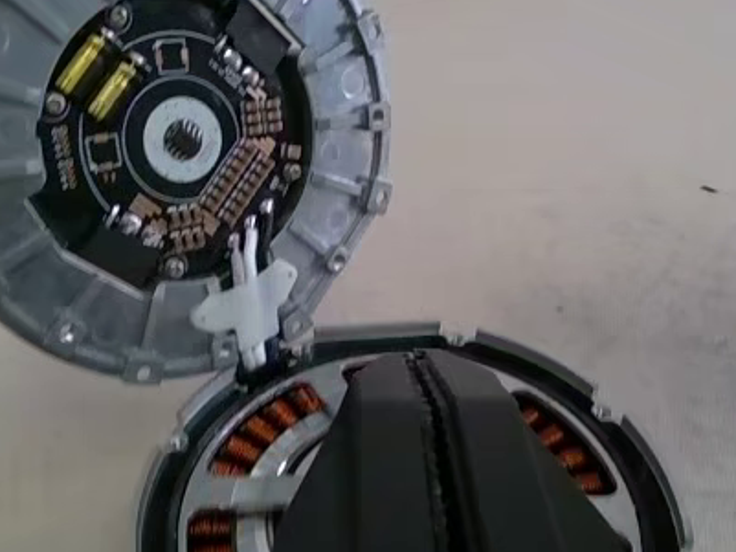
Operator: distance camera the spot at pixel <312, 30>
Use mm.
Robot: 142
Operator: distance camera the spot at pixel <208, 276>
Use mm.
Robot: 144
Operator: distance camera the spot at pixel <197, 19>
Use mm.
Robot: 133
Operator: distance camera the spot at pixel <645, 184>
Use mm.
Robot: 235
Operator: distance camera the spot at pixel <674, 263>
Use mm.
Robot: 205
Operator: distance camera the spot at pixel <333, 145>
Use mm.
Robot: 152
